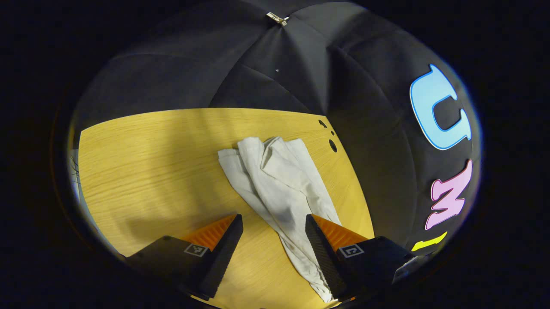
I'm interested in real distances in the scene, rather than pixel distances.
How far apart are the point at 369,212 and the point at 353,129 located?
1.682 ft

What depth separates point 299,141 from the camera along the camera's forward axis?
1.068 feet

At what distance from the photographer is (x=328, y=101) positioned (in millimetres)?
594

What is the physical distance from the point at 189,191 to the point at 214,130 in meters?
0.11

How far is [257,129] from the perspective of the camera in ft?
0.83

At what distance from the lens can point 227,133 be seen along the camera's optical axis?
0.20 metres

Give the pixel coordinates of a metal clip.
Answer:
[277, 18]

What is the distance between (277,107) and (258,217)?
638 mm

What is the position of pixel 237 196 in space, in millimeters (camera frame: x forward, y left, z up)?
(166, 49, -57)

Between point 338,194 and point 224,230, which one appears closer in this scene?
point 224,230

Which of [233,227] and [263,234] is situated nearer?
[233,227]

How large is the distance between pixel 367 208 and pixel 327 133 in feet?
1.61

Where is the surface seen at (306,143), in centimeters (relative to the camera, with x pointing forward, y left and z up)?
(36.6, -8.5, 4.5)

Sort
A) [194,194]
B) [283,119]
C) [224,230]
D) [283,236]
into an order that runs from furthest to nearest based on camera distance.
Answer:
[283,119] → [283,236] → [194,194] → [224,230]

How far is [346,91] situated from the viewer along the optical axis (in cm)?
49.0

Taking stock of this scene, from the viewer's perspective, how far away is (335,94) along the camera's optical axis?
1.777 feet

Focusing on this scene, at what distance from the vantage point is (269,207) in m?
0.17

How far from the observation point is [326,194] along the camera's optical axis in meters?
0.31
